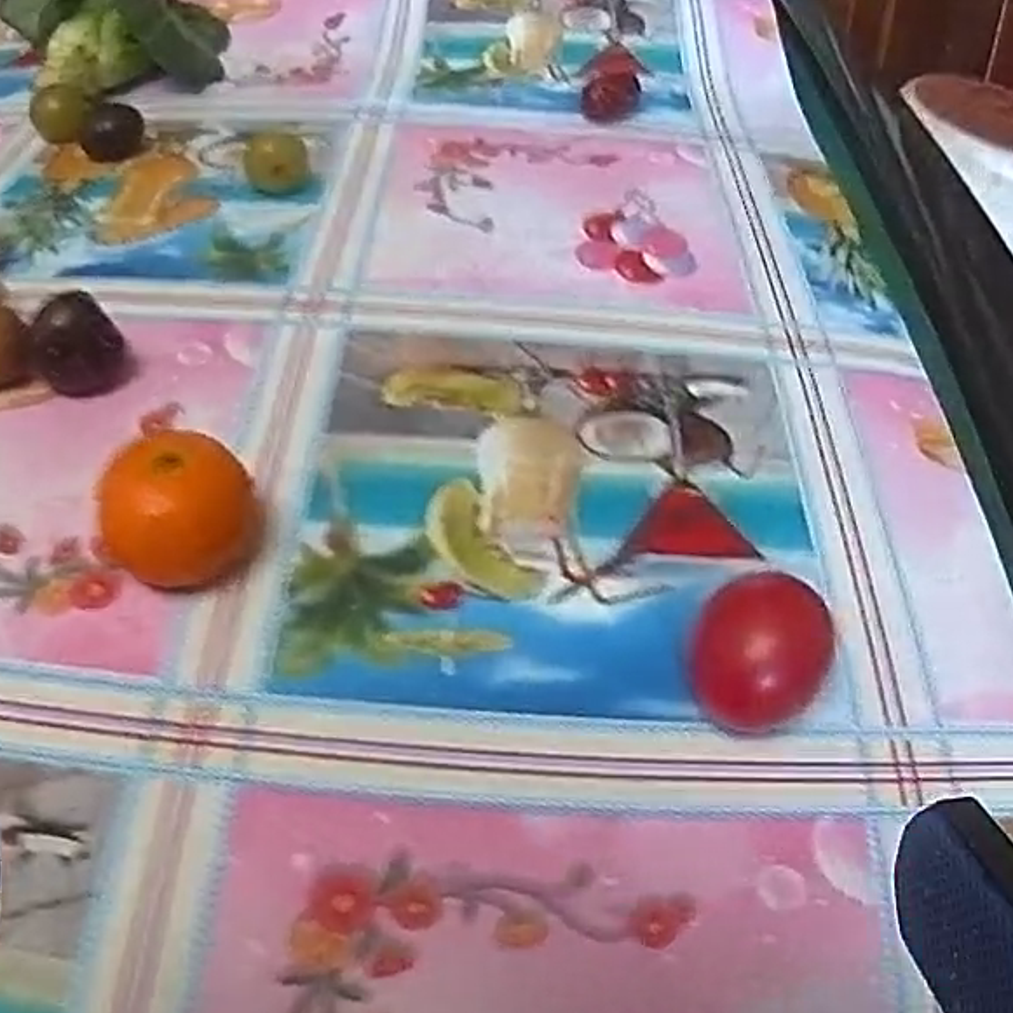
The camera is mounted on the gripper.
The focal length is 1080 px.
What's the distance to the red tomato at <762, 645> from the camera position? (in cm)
19.8 cm.
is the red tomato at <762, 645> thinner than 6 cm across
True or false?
True.
